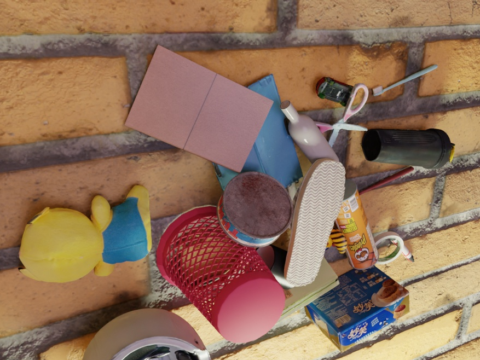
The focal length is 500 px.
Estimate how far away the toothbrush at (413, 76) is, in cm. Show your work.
Opposite edges: (372, 93), (437, 67)
Real size parallel to the image plane ~ 15.3 cm
Size in the image = sqrt((437 - 372)**2 + (93 - 67)**2) = 70 px
Distance = focal length * real size / size in the image = 500 * 15.3 / 70 = 109.3 cm
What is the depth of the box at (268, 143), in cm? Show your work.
Opposite edges: (270, 73), (270, 175)
Real size parallel to the image plane ~ 19.0 cm
Size in the image = 175 - 73 = 102 px
Distance = focal length * real size / size in the image = 500 * 19.0 / 102 = 93.1 cm
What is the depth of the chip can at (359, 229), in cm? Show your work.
Opposite edges: (345, 181), (373, 266)
Real size parallel to the image plane ~ 20.3 cm
Size in the image = sqrt((373 - 345)**2 + (266 - 181)**2) = 89 px
Distance = focal length * real size / size in the image = 500 * 20.3 / 89 = 114.0 cm
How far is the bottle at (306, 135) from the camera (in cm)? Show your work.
Opposite edges: (282, 102), (337, 161)
Real size parallel to the image plane ~ 15.8 cm
Size in the image = sqrt((337 - 282)**2 + (161 - 102)**2) = 81 px
Distance = focal length * real size / size in the image = 500 * 15.8 / 81 = 97.5 cm
